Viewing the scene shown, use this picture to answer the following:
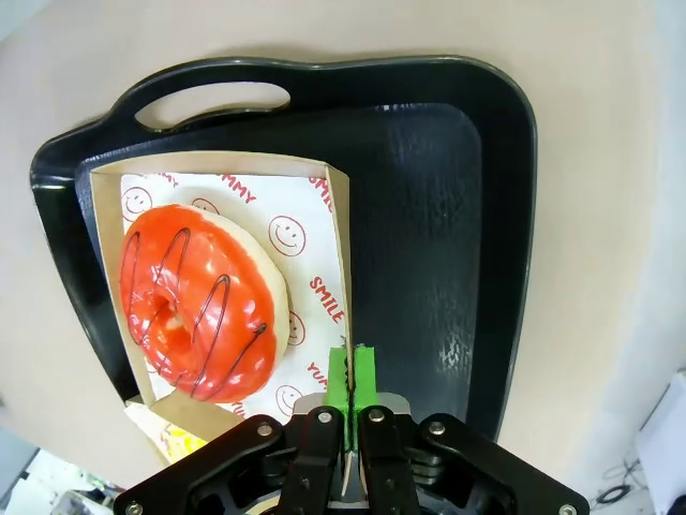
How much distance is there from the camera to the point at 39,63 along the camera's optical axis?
181mm

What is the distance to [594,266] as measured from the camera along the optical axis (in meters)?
0.181

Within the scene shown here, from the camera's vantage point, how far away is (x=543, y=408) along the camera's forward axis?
23.4 cm

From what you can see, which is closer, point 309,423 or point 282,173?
point 309,423

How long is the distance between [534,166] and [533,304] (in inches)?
3.47

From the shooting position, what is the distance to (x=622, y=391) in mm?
1265

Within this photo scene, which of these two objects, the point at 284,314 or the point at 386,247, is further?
the point at 386,247

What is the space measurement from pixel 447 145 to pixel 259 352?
12.0cm

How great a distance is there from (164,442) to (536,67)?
0.344m

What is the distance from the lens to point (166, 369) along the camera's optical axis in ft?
0.515

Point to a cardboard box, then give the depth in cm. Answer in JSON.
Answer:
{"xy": [323, 205], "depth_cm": 14.1}

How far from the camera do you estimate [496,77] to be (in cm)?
12.9

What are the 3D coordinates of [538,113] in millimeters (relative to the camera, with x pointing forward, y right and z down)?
(152, 89, -69)

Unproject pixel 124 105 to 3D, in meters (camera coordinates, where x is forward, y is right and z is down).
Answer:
(0.154, -0.104, -0.076)

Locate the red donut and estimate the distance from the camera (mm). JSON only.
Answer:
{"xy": [198, 306], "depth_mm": 137}

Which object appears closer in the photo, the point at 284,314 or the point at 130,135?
the point at 284,314

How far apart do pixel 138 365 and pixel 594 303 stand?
27.1 cm

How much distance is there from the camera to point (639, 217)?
6.38 inches

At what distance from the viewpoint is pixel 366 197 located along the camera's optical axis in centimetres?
18.5
